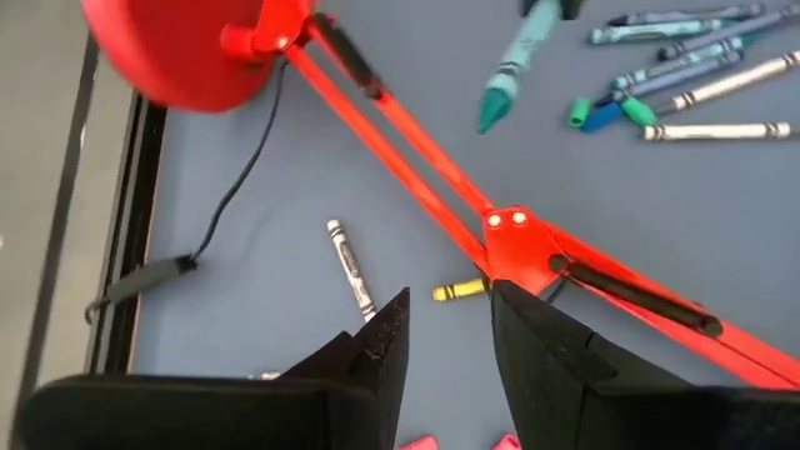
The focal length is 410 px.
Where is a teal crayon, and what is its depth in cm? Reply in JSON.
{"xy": [613, 35], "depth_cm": 27.8}
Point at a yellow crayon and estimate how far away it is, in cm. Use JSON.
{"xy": [459, 289], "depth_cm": 26.0}
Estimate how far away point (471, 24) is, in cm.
31.2
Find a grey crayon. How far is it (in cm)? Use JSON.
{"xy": [754, 25], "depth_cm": 25.6}
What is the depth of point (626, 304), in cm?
21.6
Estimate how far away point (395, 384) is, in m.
0.074
